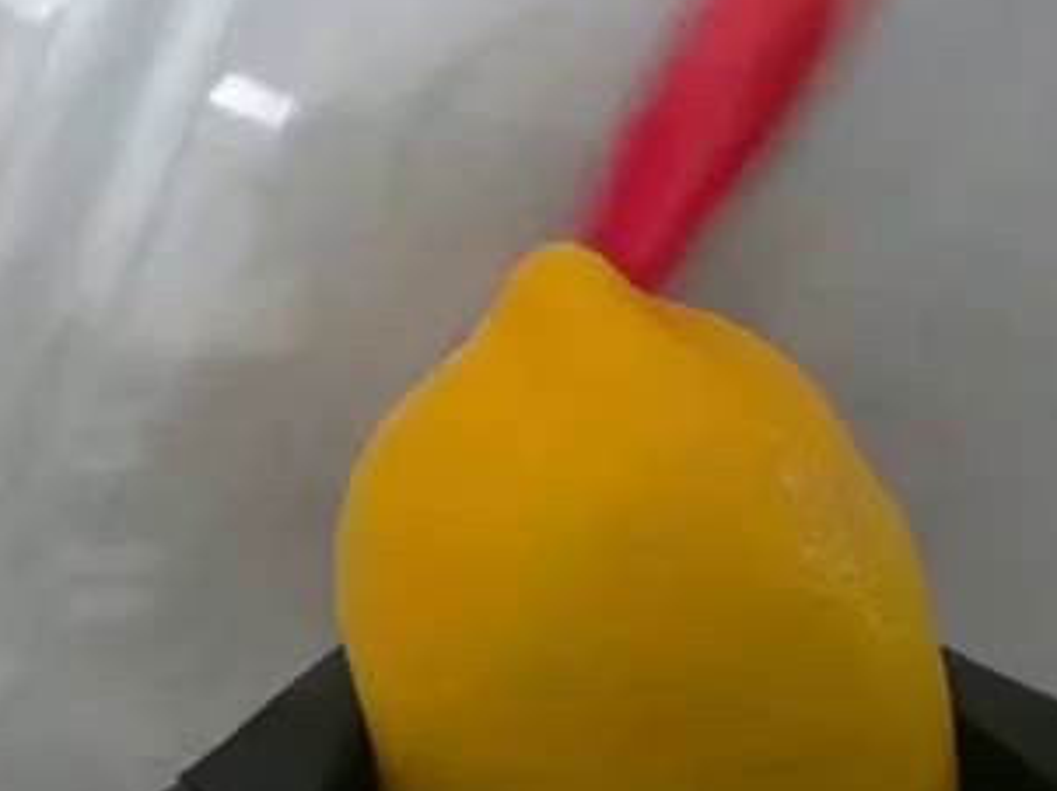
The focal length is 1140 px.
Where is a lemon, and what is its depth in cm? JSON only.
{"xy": [642, 670], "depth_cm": 7.5}
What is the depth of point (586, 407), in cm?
7.9
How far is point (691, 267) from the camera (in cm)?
12.6
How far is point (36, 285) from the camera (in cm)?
11.8
